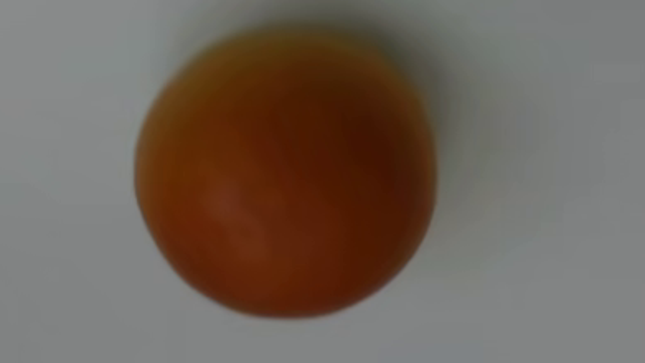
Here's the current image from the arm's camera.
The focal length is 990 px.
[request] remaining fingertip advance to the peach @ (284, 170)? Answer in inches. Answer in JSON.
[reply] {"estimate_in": 2.7}
